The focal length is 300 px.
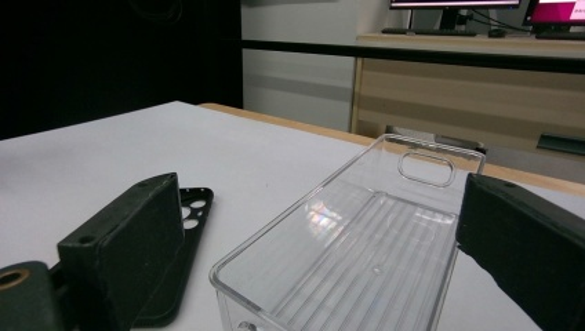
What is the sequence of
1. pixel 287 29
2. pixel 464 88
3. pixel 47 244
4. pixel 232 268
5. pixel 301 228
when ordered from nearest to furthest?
pixel 232 268, pixel 301 228, pixel 47 244, pixel 464 88, pixel 287 29

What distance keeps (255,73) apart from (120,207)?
191.6 cm

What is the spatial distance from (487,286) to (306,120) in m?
1.60

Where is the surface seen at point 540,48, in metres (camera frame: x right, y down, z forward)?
(0.902, -0.422, 1.081)

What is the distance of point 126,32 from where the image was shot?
135.7 cm

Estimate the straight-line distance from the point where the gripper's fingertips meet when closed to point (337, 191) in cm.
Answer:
14.6

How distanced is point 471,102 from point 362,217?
4.088 feet

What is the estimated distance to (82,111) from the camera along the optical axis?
1283 millimetres

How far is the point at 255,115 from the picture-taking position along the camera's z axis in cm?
71.4

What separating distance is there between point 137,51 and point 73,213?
52.84 inches

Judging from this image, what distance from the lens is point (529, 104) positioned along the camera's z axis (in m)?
1.17

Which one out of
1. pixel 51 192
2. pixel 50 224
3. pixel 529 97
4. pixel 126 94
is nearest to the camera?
pixel 50 224

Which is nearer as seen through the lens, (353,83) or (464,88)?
(464,88)

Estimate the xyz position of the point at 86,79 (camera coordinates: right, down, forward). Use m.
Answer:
(-0.877, -0.366, 1.269)

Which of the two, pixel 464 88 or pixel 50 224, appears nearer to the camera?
pixel 50 224

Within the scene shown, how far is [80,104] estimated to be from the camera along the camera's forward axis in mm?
1274

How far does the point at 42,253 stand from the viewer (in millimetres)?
259

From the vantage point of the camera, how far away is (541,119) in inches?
45.90

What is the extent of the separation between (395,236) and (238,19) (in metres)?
1.53

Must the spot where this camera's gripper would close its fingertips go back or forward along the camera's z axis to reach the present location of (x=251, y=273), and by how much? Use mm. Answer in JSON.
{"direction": "forward", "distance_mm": 66}

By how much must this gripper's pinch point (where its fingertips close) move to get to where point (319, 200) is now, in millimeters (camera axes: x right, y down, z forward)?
(12, 21, 118)

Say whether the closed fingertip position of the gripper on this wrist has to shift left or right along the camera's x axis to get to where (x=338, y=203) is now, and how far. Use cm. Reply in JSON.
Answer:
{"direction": "right", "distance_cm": 3.2}

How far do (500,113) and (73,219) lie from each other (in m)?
1.46

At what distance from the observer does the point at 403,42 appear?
4.355ft

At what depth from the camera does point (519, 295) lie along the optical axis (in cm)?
7.2

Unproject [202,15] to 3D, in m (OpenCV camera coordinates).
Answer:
(-0.454, -0.756, 1.511)

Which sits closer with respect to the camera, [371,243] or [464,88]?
[371,243]
